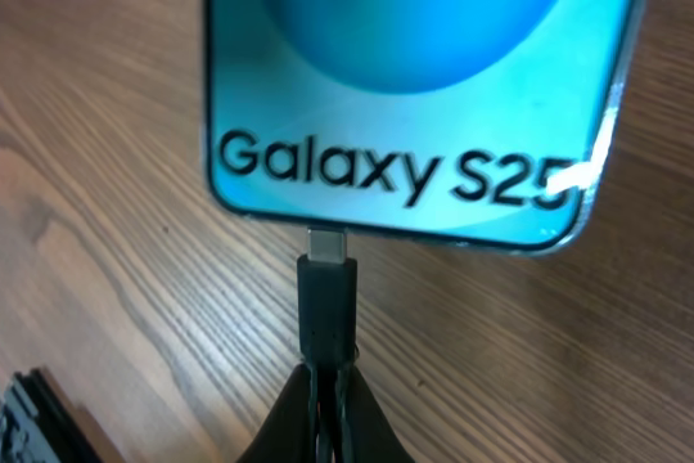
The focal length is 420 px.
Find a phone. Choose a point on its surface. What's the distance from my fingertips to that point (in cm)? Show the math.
Where the fingertips would meet: pixel (328, 383), depth: about 9.5 cm
Phone: pixel (411, 115), depth: about 7.0 cm
Ahead = object depth - fingertip depth = 7.0 - 9.5 = -2.5 cm
Right of the fingertips: about 1.4 cm
Down from the fingertips: about -5.4 cm
Straight-line distance = sqrt(ahead^2 + right^2 + down^2) = sqrt((-2.5)^2 + 1.4^2 + (-5.4)^2) = 6.1 cm
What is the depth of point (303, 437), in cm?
6.3
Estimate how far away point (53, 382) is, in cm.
34.7
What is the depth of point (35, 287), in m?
0.367
